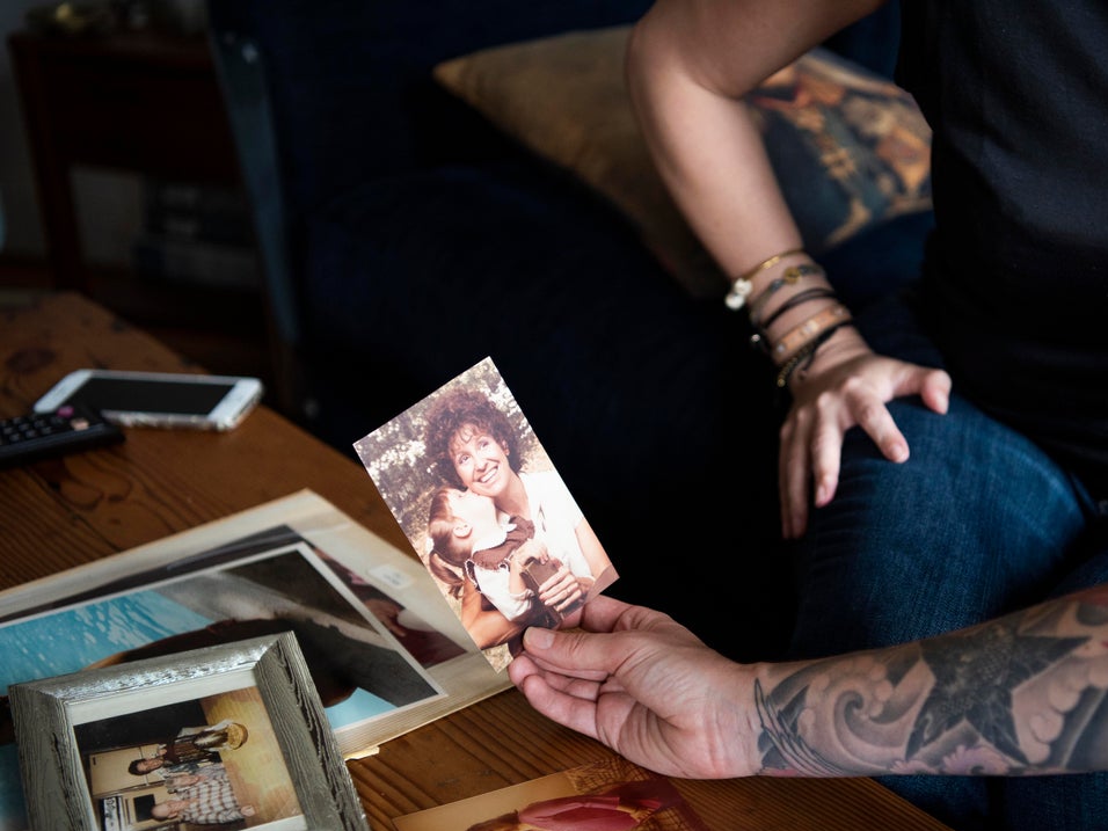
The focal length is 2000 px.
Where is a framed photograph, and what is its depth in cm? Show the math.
Position in the image: (183, 785)
Edges: (28, 809), (343, 758)
Size in pixels = √((343 - 28)² + (809 - 758)²) = 319 px
Actual size ≈ 14.6 cm
Distance = focal length · actual size / size in pixels = 2000 · 14.6 / 319 = 91.5 cm
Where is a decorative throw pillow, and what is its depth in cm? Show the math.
Position in the image: (794, 116)
Edges: (438, 80), (927, 174)
Size in pixels = √((927 - 438)² + (174 - 80)²) = 498 px
Actual size ≈ 42.5 cm
Distance = focal length · actual size / size in pixels = 2000 · 42.5 / 498 = 170.7 cm
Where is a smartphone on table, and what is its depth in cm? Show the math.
Position in the image: (158, 398)
Edges: (45, 395), (259, 401)
Size in pixels = √((259 - 45)² + (401 - 395)²) = 214 px
Actual size ≈ 13.8 cm
Distance = focal length · actual size / size in pixels = 2000 · 13.8 / 214 = 129.0 cm
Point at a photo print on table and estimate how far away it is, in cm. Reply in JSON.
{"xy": [561, 830], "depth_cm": 93.0}
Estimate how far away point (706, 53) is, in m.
1.249
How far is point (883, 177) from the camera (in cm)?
171.2
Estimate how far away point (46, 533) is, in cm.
113.8
